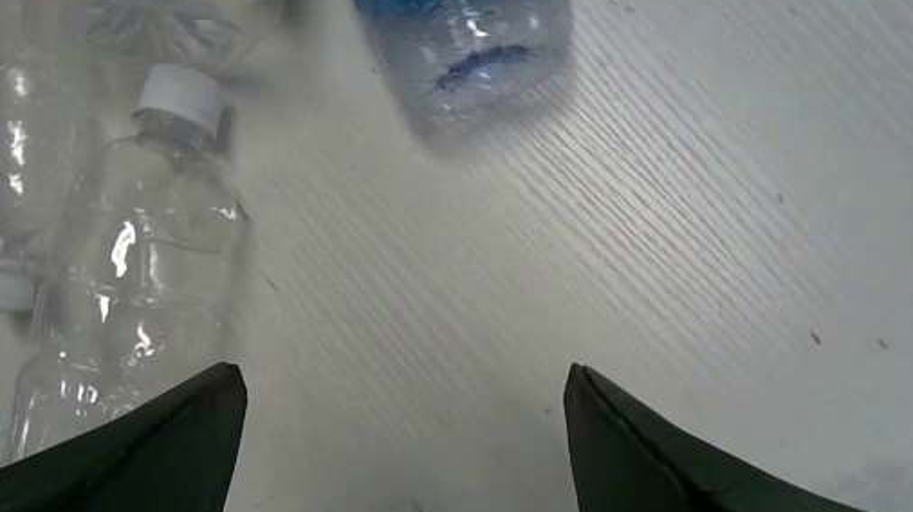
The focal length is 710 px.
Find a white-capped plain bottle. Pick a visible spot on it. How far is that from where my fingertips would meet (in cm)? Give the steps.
Where the fingertips would meet: pixel (403, 383), depth ≈ 14.9 cm
White-capped plain bottle: pixel (138, 292), depth ≈ 28.3 cm
Ahead = object depth − fingertip depth = 28.3 − 14.9 = 13.4 cm
Right of the fingertips ≈ -11.2 cm
Down from the fingertips ≈ -2.1 cm
Straight-line distance = √(ahead² + right² + down²) = √(13.4² + (-11.2)² + (-2.1)²) = 17.6 cm
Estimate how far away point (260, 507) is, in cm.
29.3
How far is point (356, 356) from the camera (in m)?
0.286
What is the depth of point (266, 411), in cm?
29.3
